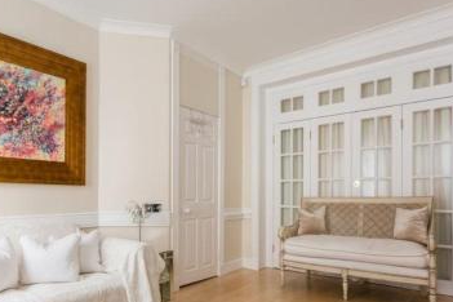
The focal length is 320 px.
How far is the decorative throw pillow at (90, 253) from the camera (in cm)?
257.2
